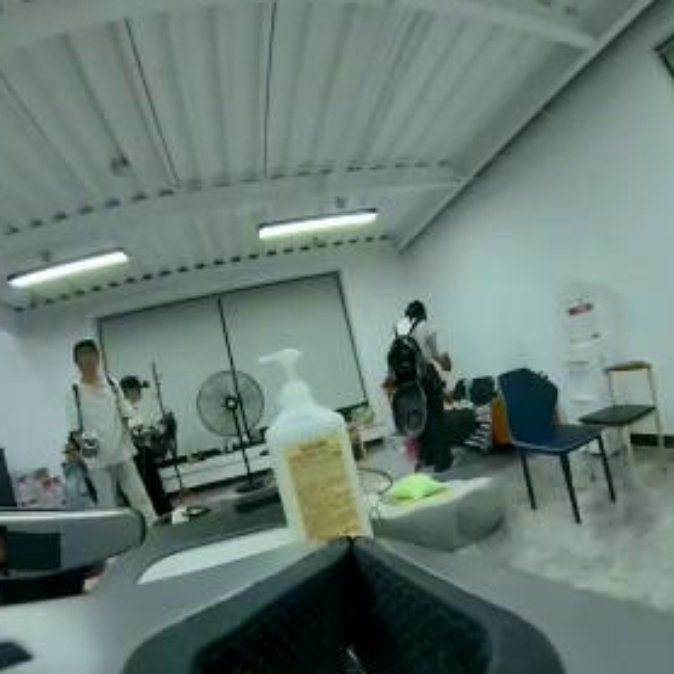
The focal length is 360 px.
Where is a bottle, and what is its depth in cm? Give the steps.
Position in the image: (316, 471)
Edge pixels: (271, 456), (348, 437)
Size in pixels = sqrt((348 - 271)^2 + (456 - 437)^2) = 79 px
Real size: about 9.7 cm
Distance from the camera = focal length * real size / size in pixels = 360 * 9.7 / 79 = 44.2 cm
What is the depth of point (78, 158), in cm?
201.2
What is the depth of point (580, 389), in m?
2.532
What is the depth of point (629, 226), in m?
2.130
